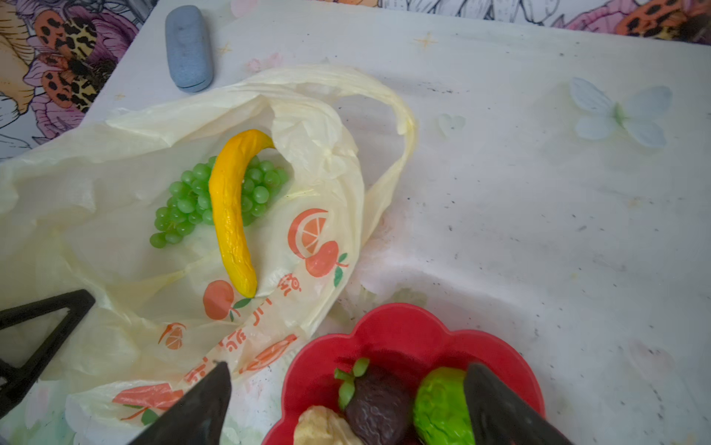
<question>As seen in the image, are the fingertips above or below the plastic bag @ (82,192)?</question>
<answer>Below.</answer>
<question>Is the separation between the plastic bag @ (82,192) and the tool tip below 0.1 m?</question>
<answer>No.</answer>
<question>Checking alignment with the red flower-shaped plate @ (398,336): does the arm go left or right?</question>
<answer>Right.</answer>
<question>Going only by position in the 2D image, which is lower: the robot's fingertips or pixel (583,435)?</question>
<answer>Pixel (583,435).</answer>
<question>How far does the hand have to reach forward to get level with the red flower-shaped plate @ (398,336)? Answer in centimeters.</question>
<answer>About 11.3 cm.</answer>
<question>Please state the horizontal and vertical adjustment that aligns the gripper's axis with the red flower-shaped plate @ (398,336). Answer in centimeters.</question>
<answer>Right: 5.1 cm, down: 10.3 cm.</answer>
